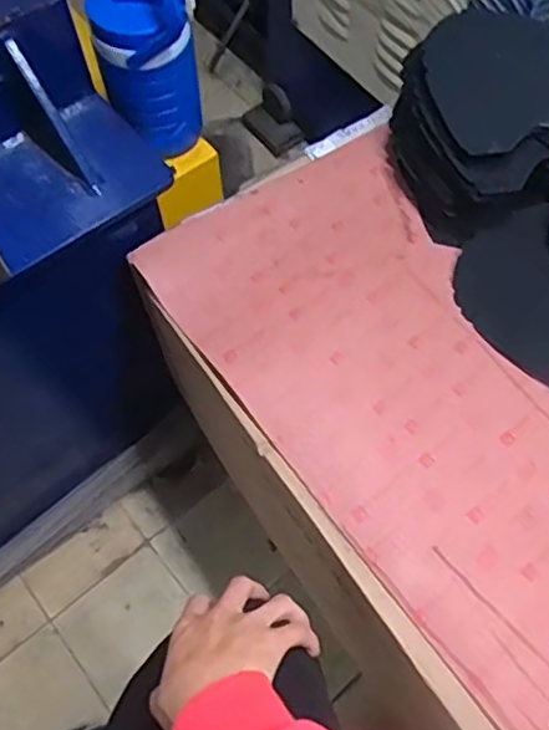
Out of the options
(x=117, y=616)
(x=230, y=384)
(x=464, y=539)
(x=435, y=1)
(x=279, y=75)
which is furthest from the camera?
(x=279, y=75)

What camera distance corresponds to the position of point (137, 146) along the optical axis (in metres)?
0.833

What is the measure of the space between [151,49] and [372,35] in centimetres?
62.5

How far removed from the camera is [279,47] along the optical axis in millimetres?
1546

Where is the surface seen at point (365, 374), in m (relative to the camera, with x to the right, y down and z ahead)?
(0.095, 0.010, 0.736)

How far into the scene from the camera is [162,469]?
1.256 m

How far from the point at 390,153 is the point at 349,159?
5.2 cm

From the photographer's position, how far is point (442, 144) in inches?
29.50

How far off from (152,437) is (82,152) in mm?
575

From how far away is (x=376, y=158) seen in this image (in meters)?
0.874

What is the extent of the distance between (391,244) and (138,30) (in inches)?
14.14

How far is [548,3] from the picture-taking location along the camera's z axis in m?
0.933

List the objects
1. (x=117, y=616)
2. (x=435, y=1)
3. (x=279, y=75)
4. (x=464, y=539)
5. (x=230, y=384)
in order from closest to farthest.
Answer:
(x=464, y=539), (x=230, y=384), (x=435, y=1), (x=117, y=616), (x=279, y=75)

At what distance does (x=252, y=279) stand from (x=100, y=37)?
29.9 cm

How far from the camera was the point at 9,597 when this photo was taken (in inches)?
47.37

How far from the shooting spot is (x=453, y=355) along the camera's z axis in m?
0.751

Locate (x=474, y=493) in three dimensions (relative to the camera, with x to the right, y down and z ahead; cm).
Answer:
(19.5, 12.5, 68.9)

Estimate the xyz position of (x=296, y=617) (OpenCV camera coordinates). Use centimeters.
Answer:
(1.7, 18.4, 52.6)

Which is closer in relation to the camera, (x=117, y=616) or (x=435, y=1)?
(x=435, y=1)

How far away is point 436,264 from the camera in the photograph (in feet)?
2.651

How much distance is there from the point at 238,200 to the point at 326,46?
0.690 m
